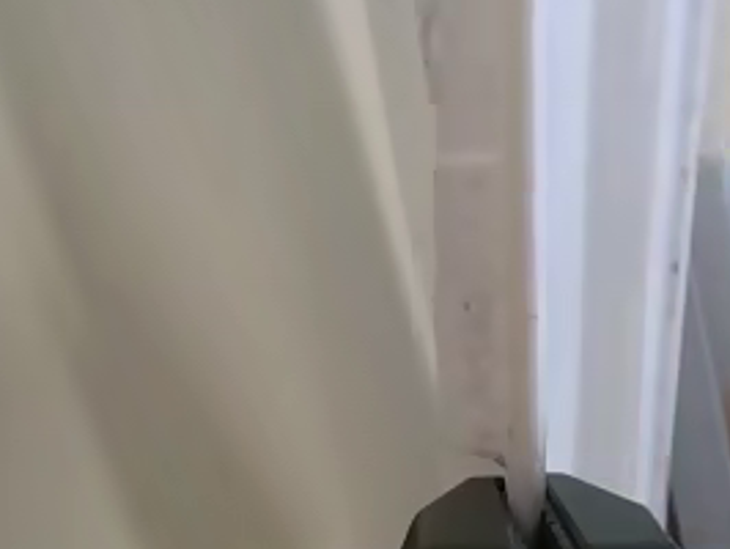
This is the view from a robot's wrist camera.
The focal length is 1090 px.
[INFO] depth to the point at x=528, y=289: 96 mm.
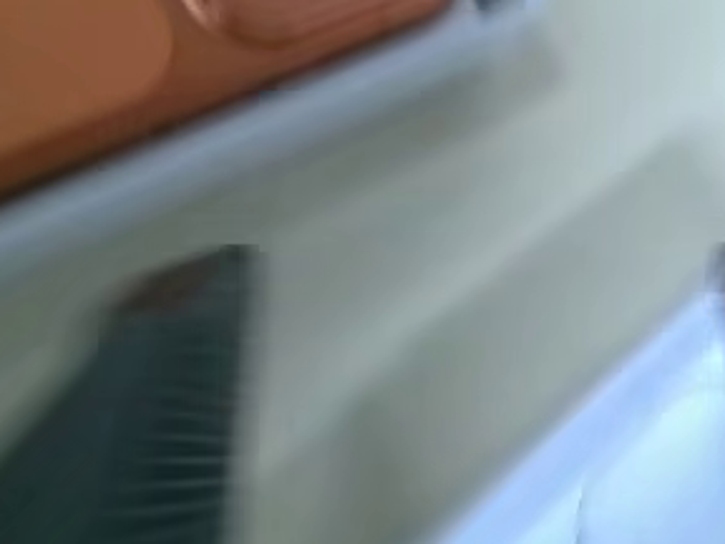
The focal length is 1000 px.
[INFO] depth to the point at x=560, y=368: 153 mm.
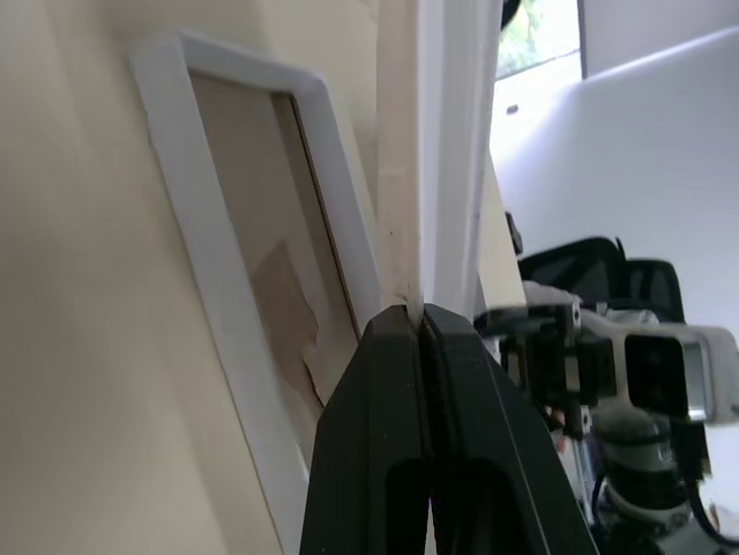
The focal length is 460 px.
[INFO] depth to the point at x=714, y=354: 214 mm.
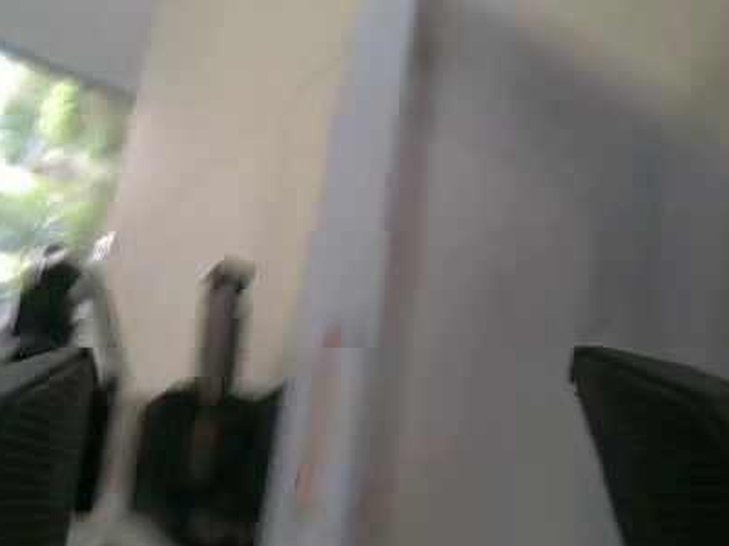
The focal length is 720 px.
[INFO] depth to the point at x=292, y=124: 406 mm.
